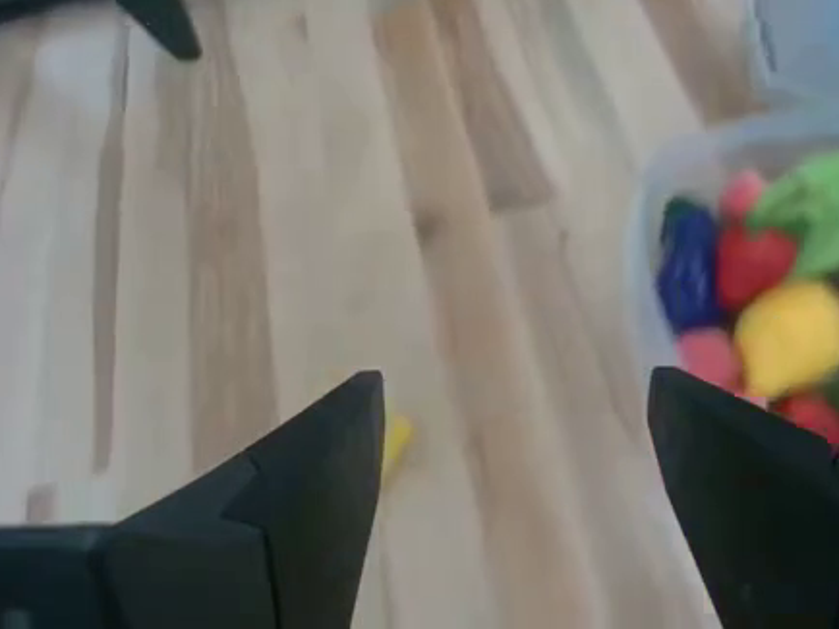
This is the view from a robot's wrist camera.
From the end effector fingertips to the yellow toy lemon located at (793, 328) it is 0.19 m.
From the end effector fingertips to the red toy strawberry located at (754, 262) it is 0.19 m.
